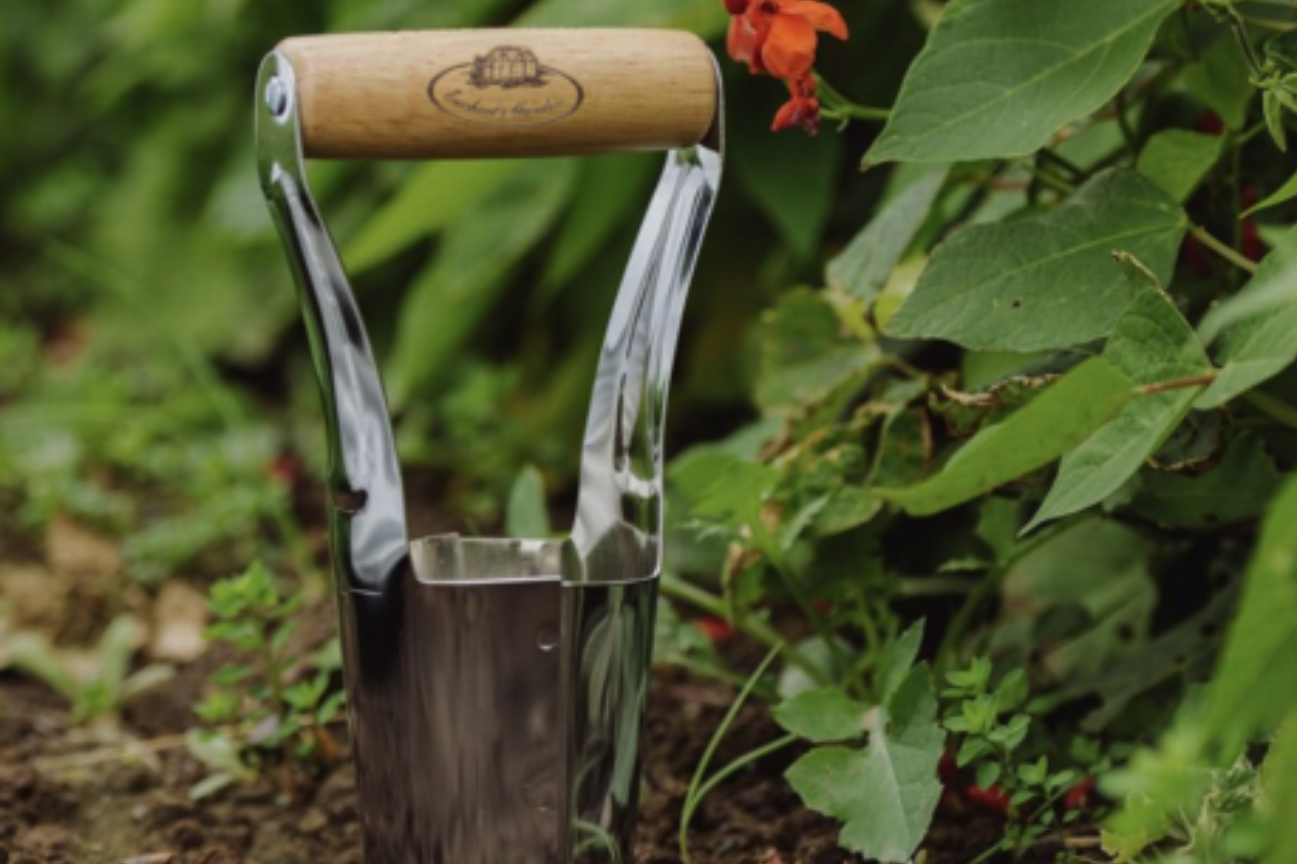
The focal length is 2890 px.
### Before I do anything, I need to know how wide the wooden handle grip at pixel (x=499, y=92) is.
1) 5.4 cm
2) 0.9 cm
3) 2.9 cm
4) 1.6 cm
3

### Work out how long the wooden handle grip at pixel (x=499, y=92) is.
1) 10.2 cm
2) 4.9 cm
1

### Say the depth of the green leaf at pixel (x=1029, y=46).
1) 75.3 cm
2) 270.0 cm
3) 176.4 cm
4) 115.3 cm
1

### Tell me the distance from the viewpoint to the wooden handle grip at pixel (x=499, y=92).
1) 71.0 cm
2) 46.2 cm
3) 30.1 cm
1

